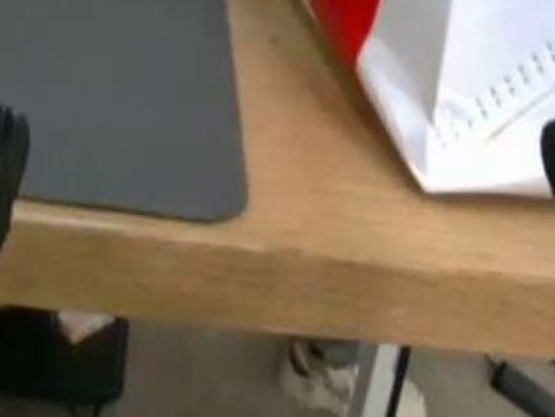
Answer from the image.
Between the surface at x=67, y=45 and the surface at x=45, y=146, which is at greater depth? The surface at x=67, y=45.
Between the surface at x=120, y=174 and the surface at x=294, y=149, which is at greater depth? The surface at x=294, y=149.
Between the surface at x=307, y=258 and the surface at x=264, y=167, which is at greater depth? The surface at x=264, y=167.
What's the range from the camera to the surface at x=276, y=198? Approximately 20.2 centimetres.
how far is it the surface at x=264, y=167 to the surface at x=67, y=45 Approximately 10.4 centimetres.
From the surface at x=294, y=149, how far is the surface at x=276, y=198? Approximately 3.0 centimetres.
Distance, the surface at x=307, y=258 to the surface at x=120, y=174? Approximately 6.0 centimetres.
